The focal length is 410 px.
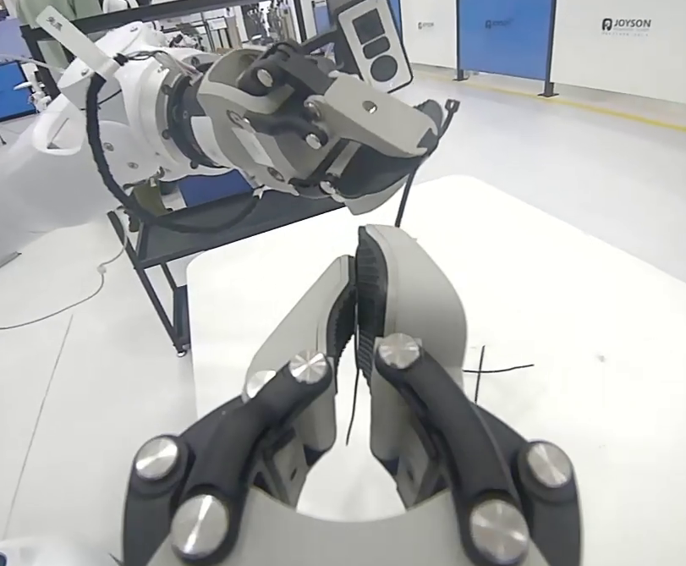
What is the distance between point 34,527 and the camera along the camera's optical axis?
1150mm

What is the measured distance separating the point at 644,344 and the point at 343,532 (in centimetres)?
48.6

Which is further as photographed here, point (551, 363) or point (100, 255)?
point (100, 255)

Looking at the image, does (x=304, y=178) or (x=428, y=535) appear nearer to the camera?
(x=428, y=535)

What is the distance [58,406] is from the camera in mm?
1517

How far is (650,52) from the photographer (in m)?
2.455

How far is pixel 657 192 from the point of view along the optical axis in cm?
191.5

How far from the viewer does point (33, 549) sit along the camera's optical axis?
70.9cm

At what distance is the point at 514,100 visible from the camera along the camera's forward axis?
11.318 feet

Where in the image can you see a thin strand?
(482, 372)

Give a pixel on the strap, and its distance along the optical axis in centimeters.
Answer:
(353, 409), 41.6 centimeters

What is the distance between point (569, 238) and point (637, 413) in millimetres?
305

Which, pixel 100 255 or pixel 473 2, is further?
pixel 473 2

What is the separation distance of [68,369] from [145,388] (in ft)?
1.438

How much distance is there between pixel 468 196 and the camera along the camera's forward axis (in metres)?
0.762

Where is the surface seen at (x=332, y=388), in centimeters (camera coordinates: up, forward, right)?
(-2.2, 8.6, -0.1)

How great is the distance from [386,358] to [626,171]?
263.4 centimetres

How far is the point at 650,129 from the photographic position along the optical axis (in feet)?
8.270

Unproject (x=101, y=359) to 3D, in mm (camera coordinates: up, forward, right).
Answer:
(-328, 1701, -1008)
